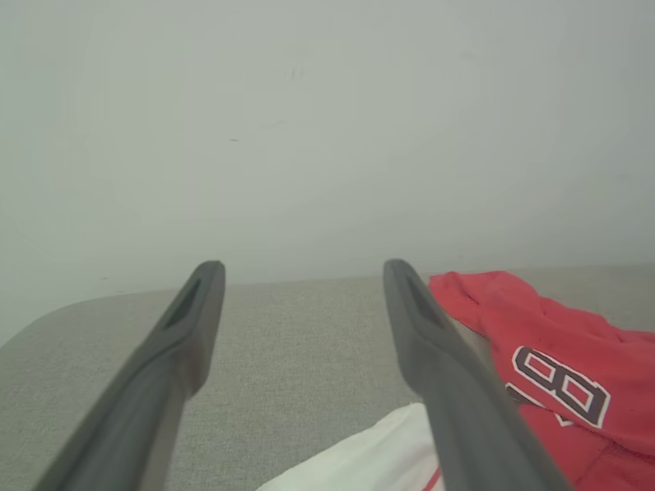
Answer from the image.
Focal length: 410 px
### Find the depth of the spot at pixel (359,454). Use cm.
25.7 cm

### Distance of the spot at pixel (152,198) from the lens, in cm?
65.8 cm

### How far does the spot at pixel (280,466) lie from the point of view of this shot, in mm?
263 mm

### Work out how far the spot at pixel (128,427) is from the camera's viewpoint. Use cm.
6.7 cm

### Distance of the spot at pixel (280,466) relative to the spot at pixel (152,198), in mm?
522 mm

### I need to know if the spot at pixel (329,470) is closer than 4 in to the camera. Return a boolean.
false

